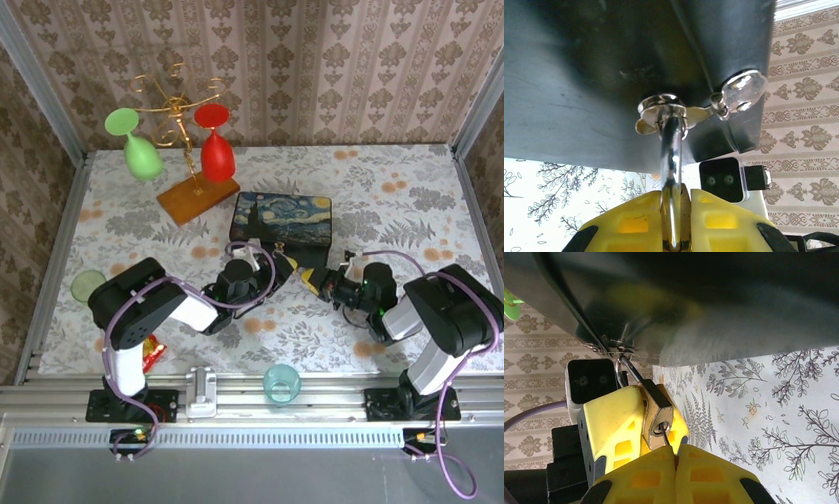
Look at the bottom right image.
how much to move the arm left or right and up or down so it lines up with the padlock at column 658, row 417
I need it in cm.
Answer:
left: 0.8 centimeters, up: 1.2 centimeters
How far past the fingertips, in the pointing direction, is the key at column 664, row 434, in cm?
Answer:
1.7 centimeters
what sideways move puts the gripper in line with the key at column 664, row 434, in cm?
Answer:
left: 0.5 centimeters
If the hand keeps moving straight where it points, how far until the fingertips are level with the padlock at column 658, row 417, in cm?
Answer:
1.2 centimeters
